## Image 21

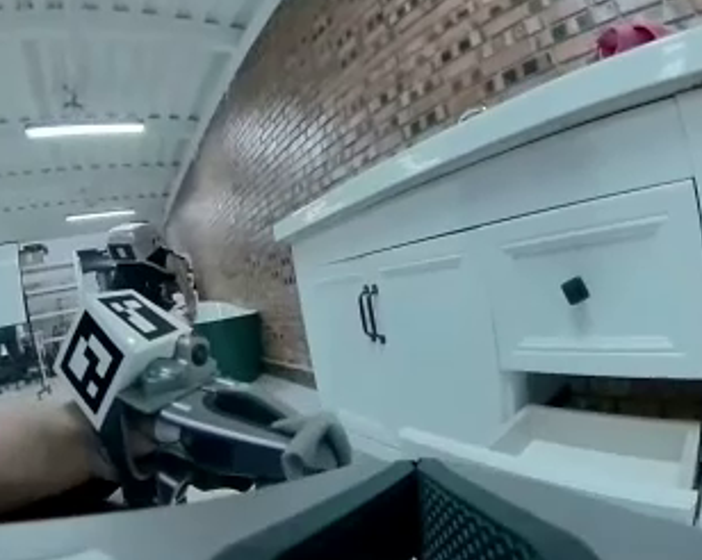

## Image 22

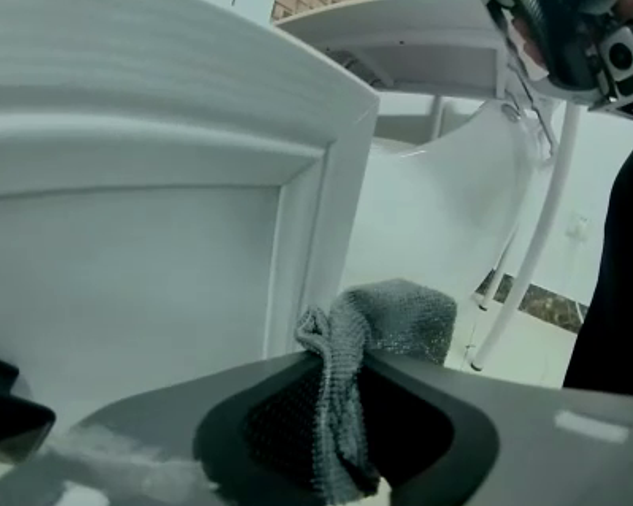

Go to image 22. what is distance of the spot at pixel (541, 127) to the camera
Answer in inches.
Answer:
15.6
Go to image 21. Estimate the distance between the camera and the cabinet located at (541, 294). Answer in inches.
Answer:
16.3
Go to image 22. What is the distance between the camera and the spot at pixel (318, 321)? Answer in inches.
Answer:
4.3
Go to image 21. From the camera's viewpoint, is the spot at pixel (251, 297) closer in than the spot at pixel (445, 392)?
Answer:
No
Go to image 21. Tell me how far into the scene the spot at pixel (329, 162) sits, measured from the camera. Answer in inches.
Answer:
66.3
